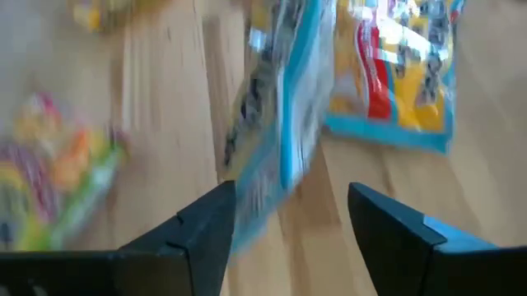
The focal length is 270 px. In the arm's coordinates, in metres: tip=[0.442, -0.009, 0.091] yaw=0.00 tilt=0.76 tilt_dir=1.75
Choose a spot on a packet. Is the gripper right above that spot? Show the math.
Packet: pixel (392, 107)
Where the gripper would land: (293, 193)
Offset right in the image ~ 0.064 m
Offset up in the image ~ 0.071 m
Image right, in the arm's axes = (cos(yaw), sin(yaw)) = (cos(0.00), sin(0.00)) = (1.000, 0.000)
Image up, in the arm's axes = (-sin(yaw), cos(yaw)) = (0.000, 1.000)
Move = offset right * image right + offset up * image up = 0.064 * (1.000, 0.000) + 0.071 * (0.000, 1.000) = (0.064, 0.071) m
Goal = tip + move = (0.442, -0.009) + (0.064, 0.071) = (0.506, 0.062) m
Distance to move = sqrt(0.064**2 + 0.071**2) = 0.096 m
Lined up (within 0.02 m)? 0.096 >= 0.02, so no
